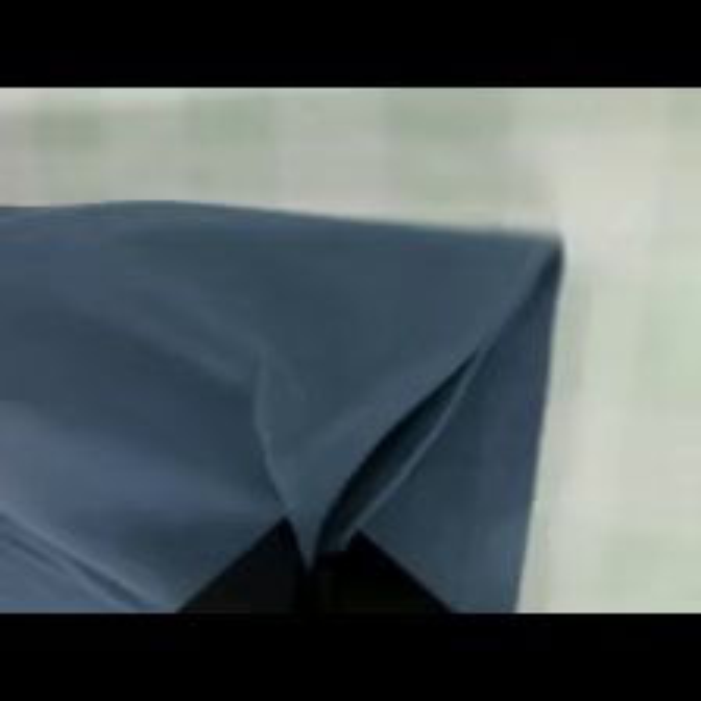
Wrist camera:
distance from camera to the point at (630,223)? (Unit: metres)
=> around 0.202 m
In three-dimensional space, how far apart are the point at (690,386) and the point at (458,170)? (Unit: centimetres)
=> around 9.4 cm
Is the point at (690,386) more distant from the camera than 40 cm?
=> no
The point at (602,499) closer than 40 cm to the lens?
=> yes
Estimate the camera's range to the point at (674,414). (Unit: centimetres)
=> around 21.5 cm
